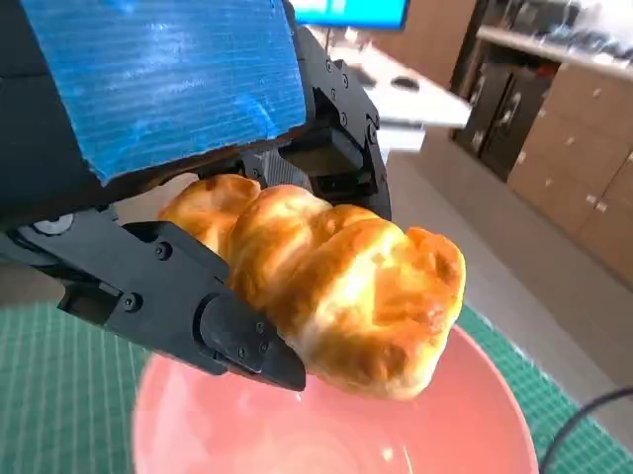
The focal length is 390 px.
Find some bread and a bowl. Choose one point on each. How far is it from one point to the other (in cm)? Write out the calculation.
Bread: at (346, 286), depth ~ 10.4 cm
Bowl: at (415, 434), depth ~ 24.5 cm
Offset in the image plane ~ 12.5 cm
Depth offset = 24.5 - 10.4 = 14.1 cm
Total distance = sqrt(offset in the image plane**2 + depth offset**2) = sqrt(12.5**2 + 14.1**2) = 18.8 cm
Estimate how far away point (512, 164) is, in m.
2.507
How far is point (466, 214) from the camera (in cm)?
215.2
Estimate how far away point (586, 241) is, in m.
1.991
